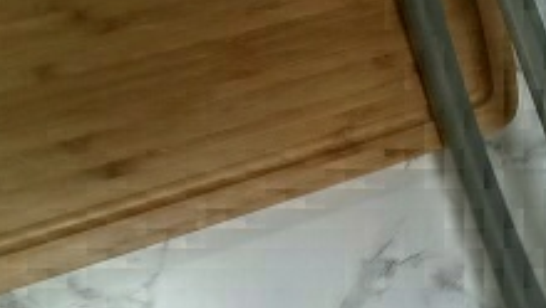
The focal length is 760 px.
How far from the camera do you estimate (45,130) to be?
34.8 centimetres

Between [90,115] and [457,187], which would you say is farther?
[457,187]

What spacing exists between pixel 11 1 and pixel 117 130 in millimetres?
75

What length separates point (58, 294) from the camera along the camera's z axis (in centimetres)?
35.6

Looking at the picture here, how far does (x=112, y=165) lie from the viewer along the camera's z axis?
0.352 meters

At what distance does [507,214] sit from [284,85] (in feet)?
0.413

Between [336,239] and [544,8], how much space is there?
0.183 m

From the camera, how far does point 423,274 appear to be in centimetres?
39.3

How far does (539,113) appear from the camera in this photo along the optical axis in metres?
0.340

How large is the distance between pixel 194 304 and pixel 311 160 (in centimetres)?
8.7

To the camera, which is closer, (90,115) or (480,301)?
(90,115)

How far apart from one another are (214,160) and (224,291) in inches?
2.49

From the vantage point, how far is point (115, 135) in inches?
13.92

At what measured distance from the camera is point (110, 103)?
13.98 inches

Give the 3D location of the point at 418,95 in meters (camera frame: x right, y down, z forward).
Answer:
(0.074, -0.030, 0.385)

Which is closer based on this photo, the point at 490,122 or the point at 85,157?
the point at 85,157

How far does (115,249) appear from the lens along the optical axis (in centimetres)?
35.0

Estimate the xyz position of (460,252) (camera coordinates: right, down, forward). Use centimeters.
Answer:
(9.8, 5.1, 39.9)

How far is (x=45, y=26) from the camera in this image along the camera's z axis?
0.354 metres

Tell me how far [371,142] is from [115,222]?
0.413ft

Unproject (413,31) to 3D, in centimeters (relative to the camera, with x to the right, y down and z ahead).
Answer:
(7.1, -6.2, 38.3)
